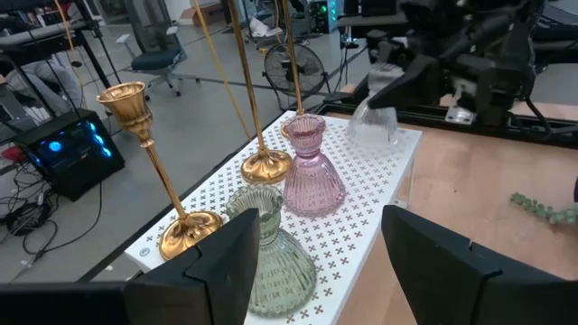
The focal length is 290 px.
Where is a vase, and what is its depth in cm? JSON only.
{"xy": [313, 192], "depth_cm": 29.0}
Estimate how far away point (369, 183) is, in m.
0.323
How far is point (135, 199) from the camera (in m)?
1.947
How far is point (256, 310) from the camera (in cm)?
22.0
